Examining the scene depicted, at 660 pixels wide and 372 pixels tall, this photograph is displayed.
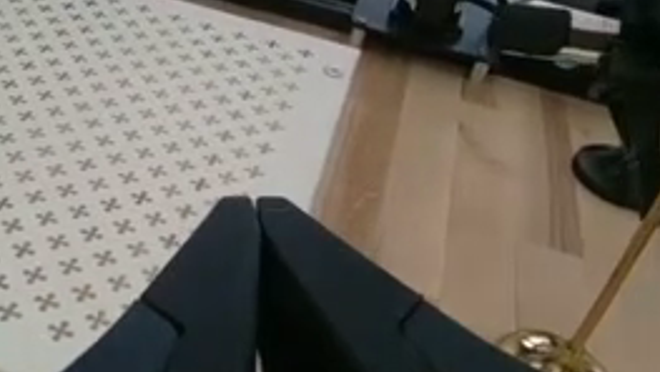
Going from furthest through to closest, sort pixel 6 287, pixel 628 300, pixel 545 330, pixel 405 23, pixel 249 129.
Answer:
1. pixel 405 23
2. pixel 628 300
3. pixel 545 330
4. pixel 249 129
5. pixel 6 287

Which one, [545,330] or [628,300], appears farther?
[628,300]

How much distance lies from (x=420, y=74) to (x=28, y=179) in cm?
50.0

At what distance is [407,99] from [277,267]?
0.611m

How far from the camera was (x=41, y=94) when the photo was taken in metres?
0.310

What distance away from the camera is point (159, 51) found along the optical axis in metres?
0.355

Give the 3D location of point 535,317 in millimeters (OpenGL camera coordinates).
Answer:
(117, -76, -520)

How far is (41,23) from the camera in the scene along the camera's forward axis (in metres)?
0.350

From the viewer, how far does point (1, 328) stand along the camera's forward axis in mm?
220

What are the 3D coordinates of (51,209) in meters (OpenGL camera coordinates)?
(-0.093, -0.008, -0.262)

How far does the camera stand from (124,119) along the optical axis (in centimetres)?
31.1

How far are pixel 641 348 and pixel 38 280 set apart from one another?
1.294 ft

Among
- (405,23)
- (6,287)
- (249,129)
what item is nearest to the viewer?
(6,287)

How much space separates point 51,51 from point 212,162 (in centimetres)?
9.6

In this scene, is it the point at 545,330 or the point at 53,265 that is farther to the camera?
the point at 545,330

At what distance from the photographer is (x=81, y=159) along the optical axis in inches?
11.24

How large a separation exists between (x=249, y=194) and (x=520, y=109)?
1.530 feet

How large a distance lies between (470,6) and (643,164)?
0.342 metres

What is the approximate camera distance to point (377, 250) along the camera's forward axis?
53.2cm

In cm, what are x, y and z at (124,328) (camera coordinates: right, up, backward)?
(-1.8, -1.2, -6.9)

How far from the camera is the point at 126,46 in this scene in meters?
0.353

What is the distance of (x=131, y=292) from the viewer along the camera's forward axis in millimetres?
243

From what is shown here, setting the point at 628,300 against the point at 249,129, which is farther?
the point at 628,300
